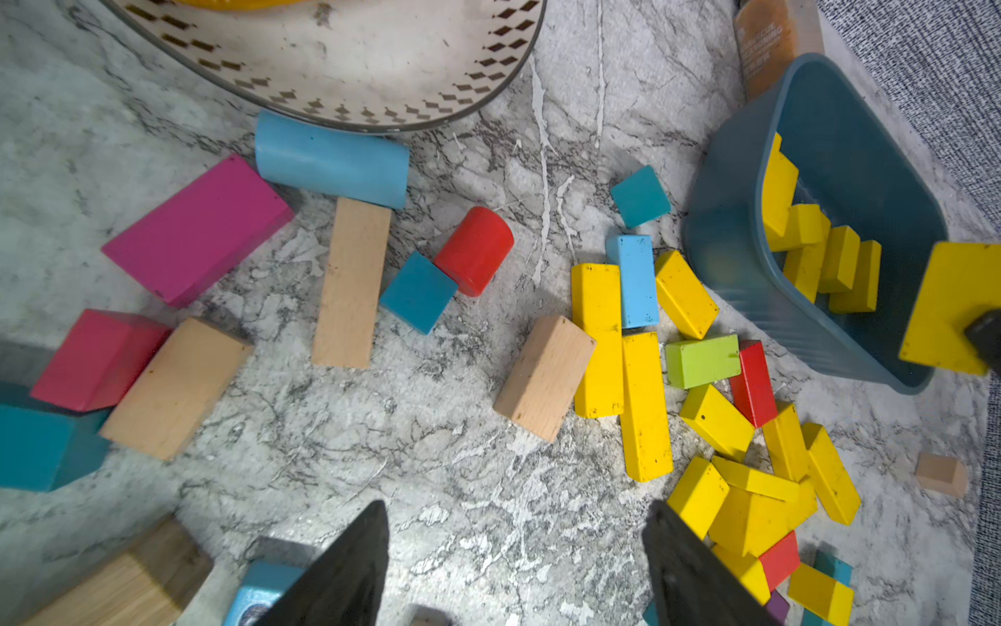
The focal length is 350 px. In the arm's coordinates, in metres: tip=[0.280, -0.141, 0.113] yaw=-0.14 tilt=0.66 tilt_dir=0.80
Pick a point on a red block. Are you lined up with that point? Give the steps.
Red block: pixel (471, 257)
Spot straight below the gripper: (433, 428)
Error right in the picture: about 0.014 m
Error up in the picture: about 0.083 m
Picture right, in the arm's axes = (cos(yaw), sin(yaw)) = (cos(-0.14), sin(-0.14)) = (0.990, -0.140)
Picture up, in the arm's axes = (-sin(yaw), cos(yaw)) = (0.140, 0.990)
Move = error right * picture right + error up * picture up = 0.014 * (0.990, -0.140) + 0.083 * (0.140, 0.990) = (0.025, 0.080) m
New position = tip + move = (0.280, -0.141) + (0.025, 0.080) = (0.305, -0.061) m
Length of the move = sqrt(0.025^2 + 0.080^2) = 0.084 m
Lined up (within 0.02 m)? 0.084 >= 0.02, so no
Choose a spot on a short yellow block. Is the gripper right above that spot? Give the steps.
Short yellow block: pixel (644, 416)
Spot straight below the gripper: (433, 428)
Error right in the picture: about 0.133 m
Error up in the picture: about -0.003 m
Picture right, in the arm's axes = (cos(yaw), sin(yaw)) = (cos(-0.14), sin(-0.14)) = (0.990, -0.140)
Picture up, in the arm's axes = (-sin(yaw), cos(yaw)) = (0.140, 0.990)
Move = error right * picture right + error up * picture up = 0.133 * (0.990, -0.140) + (-0.003) * (0.140, 0.990) = (0.131, -0.022) m
New position = tip + move = (0.280, -0.141) + (0.131, -0.022) = (0.411, -0.163) m
Length of the move = sqrt(0.131^2 + (-0.022)^2) = 0.133 m
Lined up (within 0.02 m)? 0.133 >= 0.02, so no
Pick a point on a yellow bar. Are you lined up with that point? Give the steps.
Yellow bar: pixel (599, 398)
Spot straight below the gripper: (433, 428)
Error right in the picture: about 0.099 m
Error up in the picture: about 0.010 m
Picture right, in the arm's axes = (cos(yaw), sin(yaw)) = (cos(-0.14), sin(-0.14)) = (0.990, -0.140)
Picture up, in the arm's axes = (-sin(yaw), cos(yaw)) = (0.140, 0.990)
Move = error right * picture right + error up * picture up = 0.099 * (0.990, -0.140) + 0.010 * (0.140, 0.990) = (0.099, -0.004) m
New position = tip + move = (0.280, -0.141) + (0.099, -0.004) = (0.379, -0.145) m
Length of the move = sqrt(0.099^2 + (-0.004)^2) = 0.099 m
Lined up (within 0.02 m)? 0.099 >= 0.02, so no
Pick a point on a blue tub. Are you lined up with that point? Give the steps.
Blue tub: pixel (860, 179)
Spot straight below the gripper: (433, 428)
Error right in the picture: about 0.357 m
Error up in the picture: about 0.171 m
Picture right, in the arm's axes = (cos(yaw), sin(yaw)) = (cos(-0.14), sin(-0.14)) = (0.990, -0.140)
Picture up, in the arm's axes = (-sin(yaw), cos(yaw)) = (0.140, 0.990)
Move = error right * picture right + error up * picture up = 0.357 * (0.990, -0.140) + 0.171 * (0.140, 0.990) = (0.377, 0.119) m
New position = tip + move = (0.280, -0.141) + (0.377, 0.119) = (0.657, -0.022) m
Length of the move = sqrt(0.377^2 + 0.119^2) = 0.395 m
Lined up (within 0.02 m)? 0.395 >= 0.02, so no
